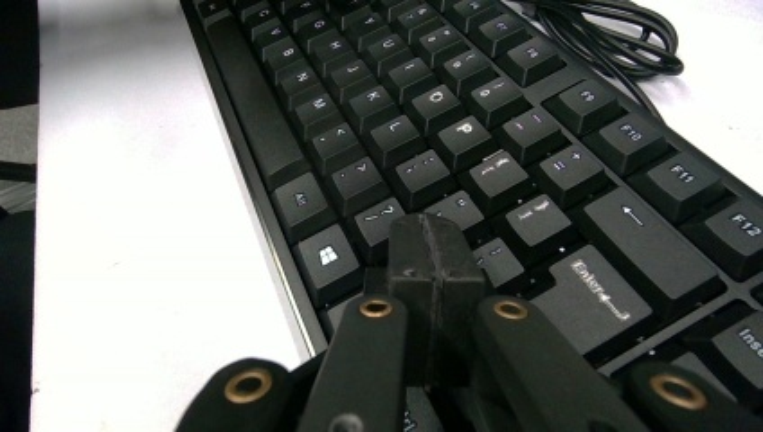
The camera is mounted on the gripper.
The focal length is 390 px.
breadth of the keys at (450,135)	16 mm
